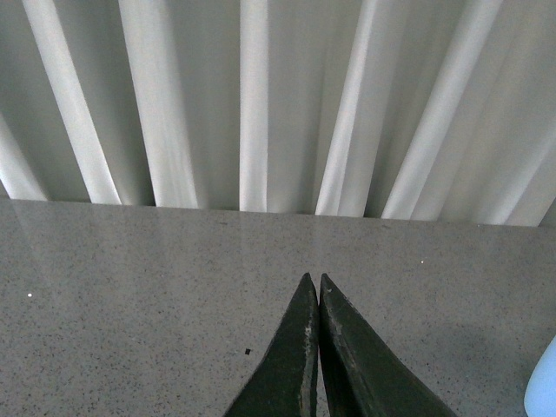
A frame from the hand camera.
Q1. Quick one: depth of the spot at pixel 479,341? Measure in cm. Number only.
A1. 40.3

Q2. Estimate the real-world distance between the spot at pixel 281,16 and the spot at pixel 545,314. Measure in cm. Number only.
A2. 50.6

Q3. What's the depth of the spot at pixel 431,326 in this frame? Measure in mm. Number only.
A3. 419

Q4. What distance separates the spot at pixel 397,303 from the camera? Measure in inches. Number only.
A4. 17.6

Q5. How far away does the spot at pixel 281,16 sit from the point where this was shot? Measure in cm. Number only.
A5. 42.7

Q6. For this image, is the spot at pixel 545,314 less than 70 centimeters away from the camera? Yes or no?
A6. yes

